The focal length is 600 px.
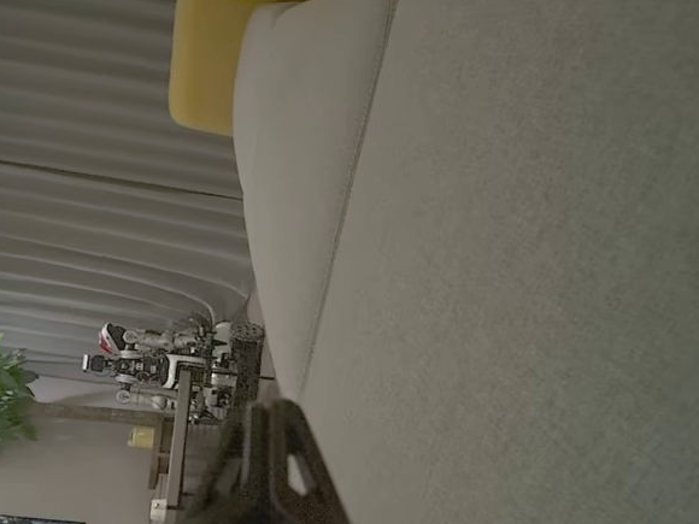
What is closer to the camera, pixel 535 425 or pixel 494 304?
pixel 535 425

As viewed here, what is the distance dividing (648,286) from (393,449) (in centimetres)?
16.4

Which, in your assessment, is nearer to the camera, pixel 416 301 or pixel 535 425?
pixel 535 425

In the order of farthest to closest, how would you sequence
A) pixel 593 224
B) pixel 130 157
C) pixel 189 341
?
pixel 130 157 → pixel 189 341 → pixel 593 224

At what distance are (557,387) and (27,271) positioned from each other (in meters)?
4.484

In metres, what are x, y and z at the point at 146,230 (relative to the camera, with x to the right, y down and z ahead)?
(-1.416, -0.228, 4.099)

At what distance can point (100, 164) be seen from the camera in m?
3.895

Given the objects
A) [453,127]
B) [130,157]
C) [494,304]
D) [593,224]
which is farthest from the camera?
[130,157]

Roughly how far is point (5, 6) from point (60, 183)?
1045 mm

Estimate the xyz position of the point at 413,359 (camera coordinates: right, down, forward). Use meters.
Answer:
(0.032, 0.049, 0.301)

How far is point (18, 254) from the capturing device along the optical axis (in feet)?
13.027

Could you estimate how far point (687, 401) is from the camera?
0.166 meters

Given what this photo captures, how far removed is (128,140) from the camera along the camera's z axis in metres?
3.881

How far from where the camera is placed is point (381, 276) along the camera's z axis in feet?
1.194

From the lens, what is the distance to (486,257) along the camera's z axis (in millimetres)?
257

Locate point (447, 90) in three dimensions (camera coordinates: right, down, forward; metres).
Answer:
(0.046, -0.082, 0.320)

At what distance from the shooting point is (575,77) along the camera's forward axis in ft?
0.742

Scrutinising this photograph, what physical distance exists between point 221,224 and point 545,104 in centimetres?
408.0

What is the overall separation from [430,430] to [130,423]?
12.489ft

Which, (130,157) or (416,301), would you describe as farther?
(130,157)

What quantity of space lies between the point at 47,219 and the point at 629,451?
14.224 ft

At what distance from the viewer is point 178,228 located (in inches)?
163.00

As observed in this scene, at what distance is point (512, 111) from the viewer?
0.259 meters
